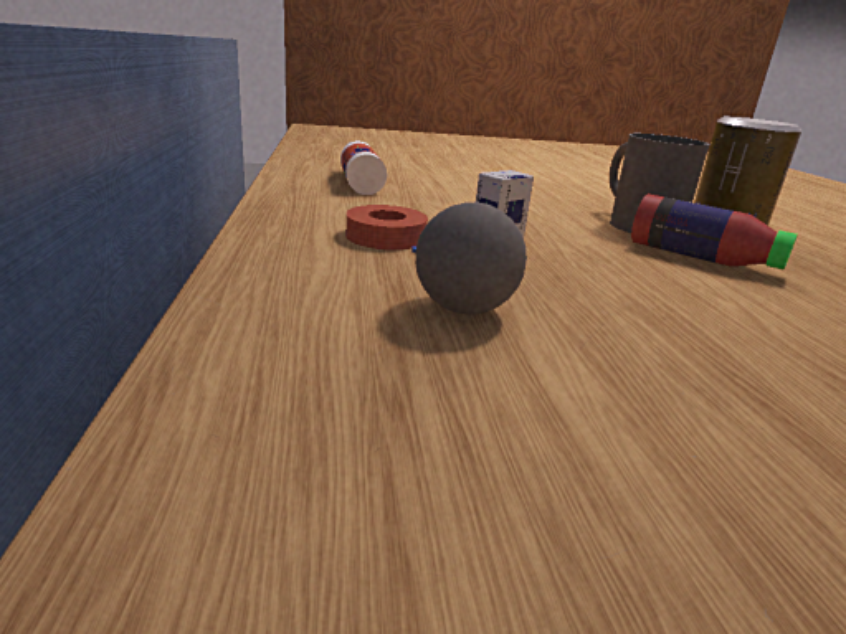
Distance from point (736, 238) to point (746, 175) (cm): 12.2
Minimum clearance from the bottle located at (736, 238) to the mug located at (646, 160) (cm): 0.6
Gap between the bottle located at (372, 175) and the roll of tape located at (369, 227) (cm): 11.4
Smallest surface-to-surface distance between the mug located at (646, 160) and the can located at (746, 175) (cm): 1.8
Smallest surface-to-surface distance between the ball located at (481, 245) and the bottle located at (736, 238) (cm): 19.6
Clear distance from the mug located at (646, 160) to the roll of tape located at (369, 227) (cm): 20.9
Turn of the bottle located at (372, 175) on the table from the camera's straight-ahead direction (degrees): 15
